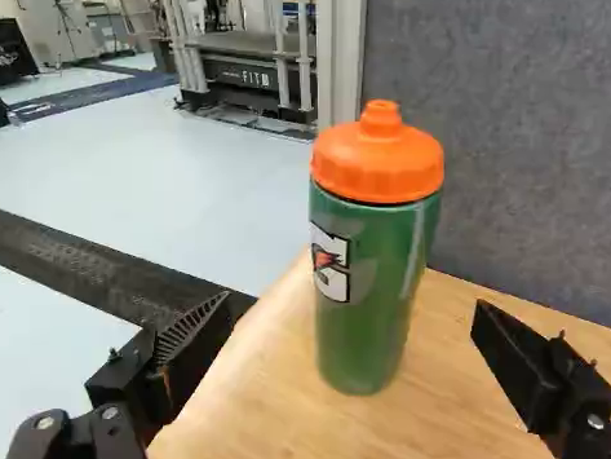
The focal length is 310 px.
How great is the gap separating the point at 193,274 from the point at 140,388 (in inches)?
52.79

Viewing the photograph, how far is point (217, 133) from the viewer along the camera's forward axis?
2.678 m

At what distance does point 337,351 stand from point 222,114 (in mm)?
3087

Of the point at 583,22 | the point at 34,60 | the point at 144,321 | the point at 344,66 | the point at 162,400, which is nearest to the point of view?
the point at 162,400

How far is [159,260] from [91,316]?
32.0 centimetres

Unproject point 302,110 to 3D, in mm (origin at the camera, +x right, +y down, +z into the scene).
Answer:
(-17, -874, 2304)

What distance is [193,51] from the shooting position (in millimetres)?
2514

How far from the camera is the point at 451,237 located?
0.354 metres

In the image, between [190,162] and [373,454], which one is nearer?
[373,454]

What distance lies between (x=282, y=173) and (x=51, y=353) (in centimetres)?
141.9

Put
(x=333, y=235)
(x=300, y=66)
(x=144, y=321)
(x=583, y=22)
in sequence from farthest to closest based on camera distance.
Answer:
(x=300, y=66)
(x=144, y=321)
(x=583, y=22)
(x=333, y=235)

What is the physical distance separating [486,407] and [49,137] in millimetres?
3397

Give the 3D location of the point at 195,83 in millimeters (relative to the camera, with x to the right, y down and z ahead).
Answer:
(-889, -1197, 2694)

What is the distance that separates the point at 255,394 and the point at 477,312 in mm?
192

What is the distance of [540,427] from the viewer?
103 mm

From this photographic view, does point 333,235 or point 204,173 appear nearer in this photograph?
point 333,235

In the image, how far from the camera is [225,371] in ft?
0.914

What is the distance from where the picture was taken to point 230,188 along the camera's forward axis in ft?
6.438

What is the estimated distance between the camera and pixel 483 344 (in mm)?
154

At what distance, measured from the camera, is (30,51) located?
4.442 meters

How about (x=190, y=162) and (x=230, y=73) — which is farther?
(x=230, y=73)

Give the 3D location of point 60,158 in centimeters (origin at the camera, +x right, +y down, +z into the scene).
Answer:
(-168.1, -48.9, 237.4)

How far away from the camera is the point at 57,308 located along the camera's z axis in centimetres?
128.2
